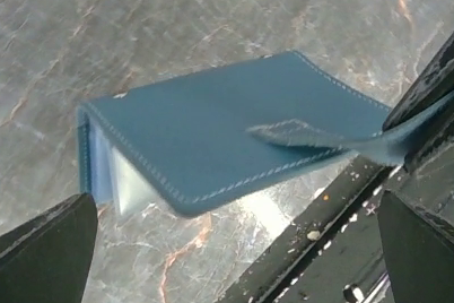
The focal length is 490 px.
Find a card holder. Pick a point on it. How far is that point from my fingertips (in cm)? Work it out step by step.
Where the fingertips would meet: pixel (237, 201), depth ≈ 14.9 cm
Card holder: pixel (210, 133), depth ≈ 16.9 cm
Forward = object depth - fingertip depth = 16.9 - 14.9 = 2.0 cm
Right of the fingertips ≈ -0.9 cm
Down from the fingertips ≈ -2.1 cm
Straight-line distance = √(forward² + right² + down²) = √(2.0² + (-0.9)² + (-2.1)²) = 3.0 cm
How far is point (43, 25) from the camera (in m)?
0.344
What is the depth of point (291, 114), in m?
0.182
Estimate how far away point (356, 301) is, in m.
0.416
